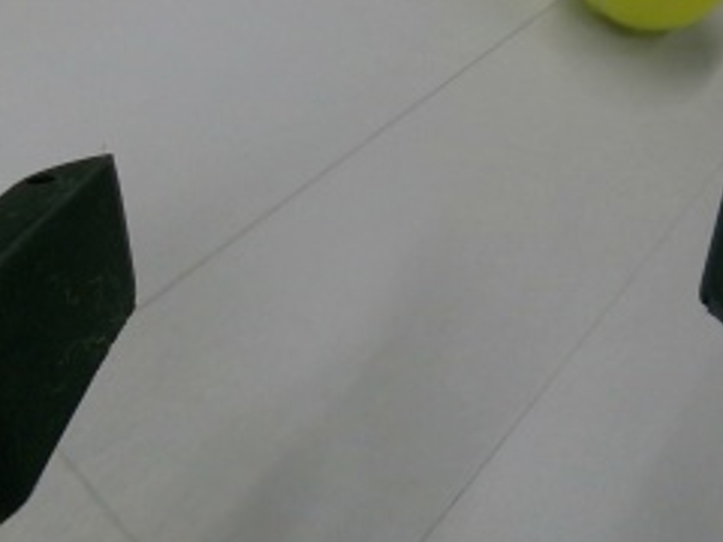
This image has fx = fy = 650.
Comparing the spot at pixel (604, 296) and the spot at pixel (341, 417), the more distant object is the spot at pixel (604, 296).
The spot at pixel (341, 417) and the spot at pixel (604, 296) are 8 cm apart.
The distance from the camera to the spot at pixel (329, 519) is 15 cm.
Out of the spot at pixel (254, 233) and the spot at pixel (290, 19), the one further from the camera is the spot at pixel (290, 19).
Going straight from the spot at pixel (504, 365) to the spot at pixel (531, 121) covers 10 cm.
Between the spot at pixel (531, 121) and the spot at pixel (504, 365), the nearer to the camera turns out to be the spot at pixel (504, 365).
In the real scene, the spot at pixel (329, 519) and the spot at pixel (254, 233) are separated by 8 cm, point to point.
